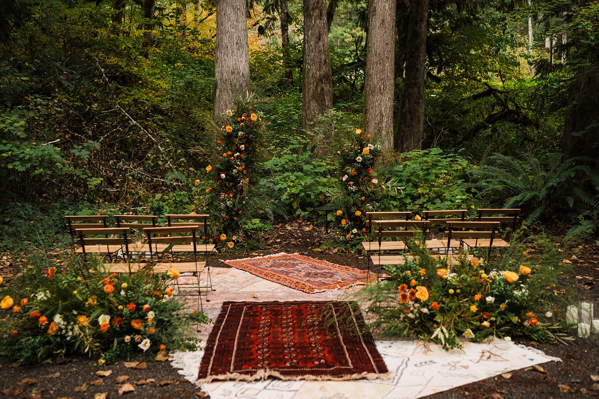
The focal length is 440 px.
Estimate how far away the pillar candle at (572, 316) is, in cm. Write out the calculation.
Opposite edges: (572, 304), (572, 324)
Actual size ≈ 19.6 cm
Size in the image = 324 - 304 = 20 px
Depth = focal length × actual size / size in the image = 440 × 19.6 / 20 = 431.2 cm
